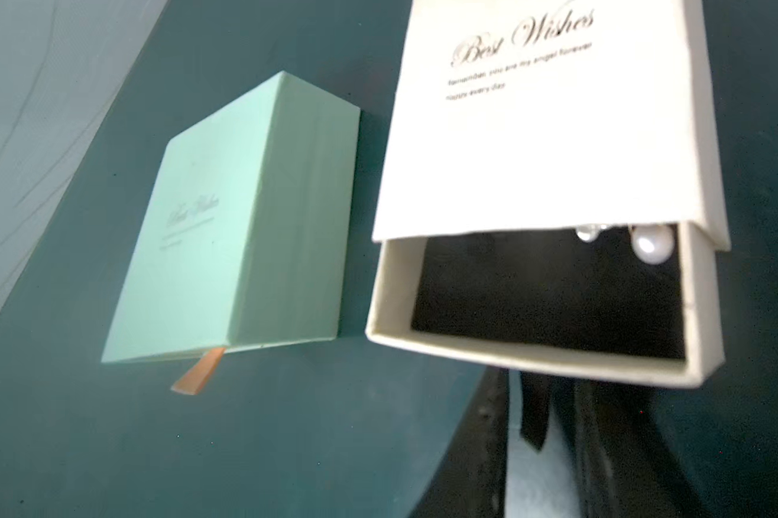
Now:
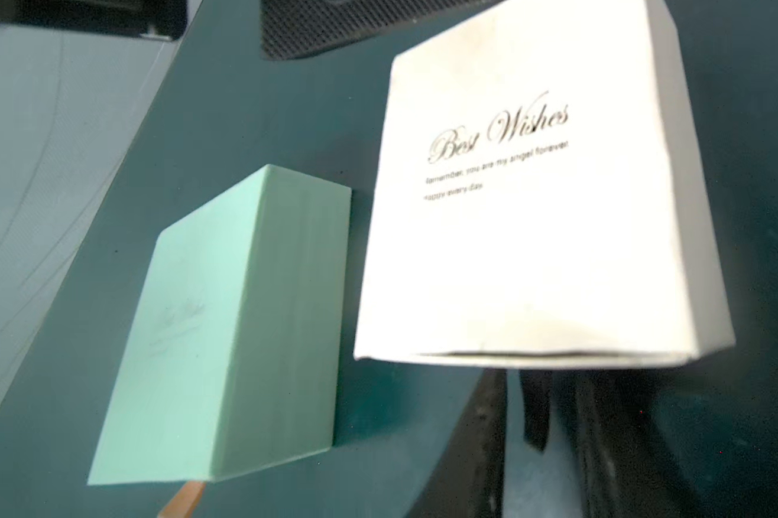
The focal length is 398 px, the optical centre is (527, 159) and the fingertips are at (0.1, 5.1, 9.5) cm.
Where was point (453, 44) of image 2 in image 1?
out of view
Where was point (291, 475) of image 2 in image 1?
[296, 365]
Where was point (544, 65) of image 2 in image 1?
out of view
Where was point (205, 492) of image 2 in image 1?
[219, 366]
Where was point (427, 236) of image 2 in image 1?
[448, 132]
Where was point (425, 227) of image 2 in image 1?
[446, 124]
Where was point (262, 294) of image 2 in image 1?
[276, 190]
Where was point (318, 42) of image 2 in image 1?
out of view
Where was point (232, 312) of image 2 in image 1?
[247, 201]
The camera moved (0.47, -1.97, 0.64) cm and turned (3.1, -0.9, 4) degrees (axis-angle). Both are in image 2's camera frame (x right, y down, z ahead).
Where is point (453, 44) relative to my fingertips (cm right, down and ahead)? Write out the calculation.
Match in image 1: out of view, so can't triangulate
Depth by eye ≈ 11.5 cm
Right of the camera ≈ -2.1 cm
Down from the camera ≈ -3.1 cm
From the fingertips = (right, down, depth) - fingertips = (-2.1, -3.1, 11.5) - (0.1, 5.1, 9.5) = (-2.2, -8.2, 2.0) cm
Between the fingers? no
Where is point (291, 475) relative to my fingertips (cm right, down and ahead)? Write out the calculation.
Match in image 1: (296, 365)
Lens distortion: small
Without the rotation = (296, 365) rotated by (-3.1, 0.9, -4) degrees = (313, 407)
Shift in y = 407 - 475 = -68 px
Pixels from centre = 407 - 159 = 248 px
Depth = (focal length * move down - pixels from centre * move ahead) / shift = (398 * (-1.97) - 248 * 0.64) / (-68) = (-784.06 - 158.72) / (-68) = -942.78 / (-68) = 13.9 cm
Right of the camera ≈ -8.3 cm
Down from the camera ≈ 10.3 cm
From the fingertips = (right, down, depth) - fingertips = (-8.3, 10.3, 13.9) - (0.1, 5.1, 9.5) = (-8.4, 5.2, 4.4) cm
Between the fingers? no
